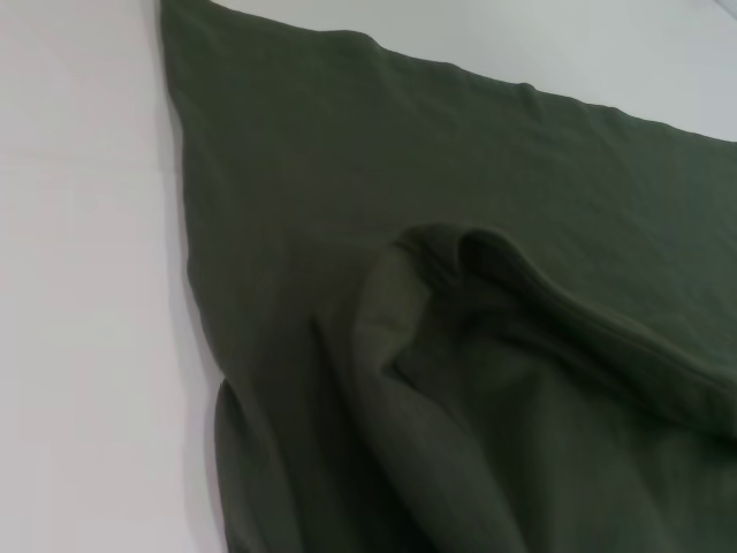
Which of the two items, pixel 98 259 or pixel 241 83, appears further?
pixel 241 83

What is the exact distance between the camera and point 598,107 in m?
0.549

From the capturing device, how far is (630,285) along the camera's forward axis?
0.388m

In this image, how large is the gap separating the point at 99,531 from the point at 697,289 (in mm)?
350

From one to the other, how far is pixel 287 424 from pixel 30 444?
0.079 meters

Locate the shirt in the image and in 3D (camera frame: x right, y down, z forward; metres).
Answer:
[462, 139], at (0.062, -0.087, 0.430)

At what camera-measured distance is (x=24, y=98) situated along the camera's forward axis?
0.305 metres

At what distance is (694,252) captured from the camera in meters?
0.443

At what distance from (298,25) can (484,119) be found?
0.135 m

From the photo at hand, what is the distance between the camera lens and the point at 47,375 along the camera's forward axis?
0.218m

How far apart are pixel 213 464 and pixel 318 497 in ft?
0.117

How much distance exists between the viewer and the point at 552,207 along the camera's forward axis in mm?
416

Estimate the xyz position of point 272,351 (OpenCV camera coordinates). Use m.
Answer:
(-0.033, 0.026, 0.260)

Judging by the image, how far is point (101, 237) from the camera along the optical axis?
0.266 m

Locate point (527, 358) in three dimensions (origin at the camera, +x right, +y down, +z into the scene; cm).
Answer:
(7.6, 3.5, 32.0)

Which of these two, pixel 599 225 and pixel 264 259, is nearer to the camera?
pixel 264 259

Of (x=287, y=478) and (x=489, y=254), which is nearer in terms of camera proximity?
(x=287, y=478)

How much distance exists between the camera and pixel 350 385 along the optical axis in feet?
0.852
